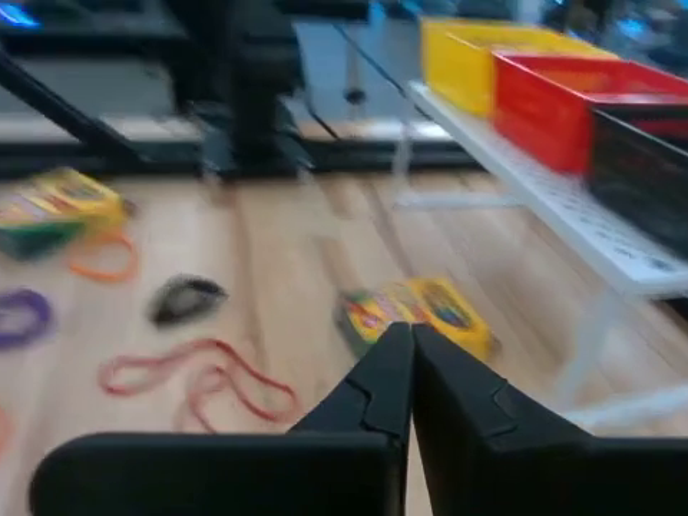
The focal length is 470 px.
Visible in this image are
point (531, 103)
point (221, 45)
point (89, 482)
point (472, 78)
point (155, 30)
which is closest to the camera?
point (89, 482)

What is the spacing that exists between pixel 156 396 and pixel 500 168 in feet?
0.912

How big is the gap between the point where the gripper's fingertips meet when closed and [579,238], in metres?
0.189

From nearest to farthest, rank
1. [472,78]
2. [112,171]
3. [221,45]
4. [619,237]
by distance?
[619,237] → [472,78] → [221,45] → [112,171]

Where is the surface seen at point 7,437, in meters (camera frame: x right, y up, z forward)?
(-0.192, -0.103, 0.276)

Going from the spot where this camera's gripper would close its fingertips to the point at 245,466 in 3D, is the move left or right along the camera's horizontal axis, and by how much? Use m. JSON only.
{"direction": "left", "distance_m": 0.025}

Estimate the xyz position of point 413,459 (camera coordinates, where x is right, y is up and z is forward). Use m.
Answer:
(0.043, -0.125, 0.283)

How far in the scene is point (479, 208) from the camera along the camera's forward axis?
555mm

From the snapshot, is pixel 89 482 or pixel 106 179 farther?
pixel 106 179

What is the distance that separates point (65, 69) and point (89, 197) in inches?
21.06

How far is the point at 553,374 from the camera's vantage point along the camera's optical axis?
347 mm

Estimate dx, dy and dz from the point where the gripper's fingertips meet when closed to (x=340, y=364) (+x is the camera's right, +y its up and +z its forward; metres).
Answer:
(-0.020, -0.058, 0.232)

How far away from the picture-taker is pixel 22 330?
1.106ft

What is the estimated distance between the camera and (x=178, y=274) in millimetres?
407

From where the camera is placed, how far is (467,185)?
600mm

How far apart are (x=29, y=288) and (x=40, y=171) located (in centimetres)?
19.1

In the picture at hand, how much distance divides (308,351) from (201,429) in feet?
0.300

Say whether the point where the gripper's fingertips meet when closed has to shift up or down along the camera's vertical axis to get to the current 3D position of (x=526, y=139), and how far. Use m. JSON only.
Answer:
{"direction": "up", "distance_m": 0.108}

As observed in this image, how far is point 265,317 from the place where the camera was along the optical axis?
373 mm

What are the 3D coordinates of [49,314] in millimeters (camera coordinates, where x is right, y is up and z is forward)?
(-214, -41, 351)

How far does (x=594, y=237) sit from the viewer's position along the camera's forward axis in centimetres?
25.2

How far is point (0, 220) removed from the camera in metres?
0.401

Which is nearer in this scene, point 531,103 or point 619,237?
point 619,237

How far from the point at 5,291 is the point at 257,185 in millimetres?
263

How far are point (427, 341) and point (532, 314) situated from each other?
1.144ft

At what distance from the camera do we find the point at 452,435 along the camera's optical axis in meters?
0.069

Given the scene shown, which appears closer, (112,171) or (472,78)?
(472,78)
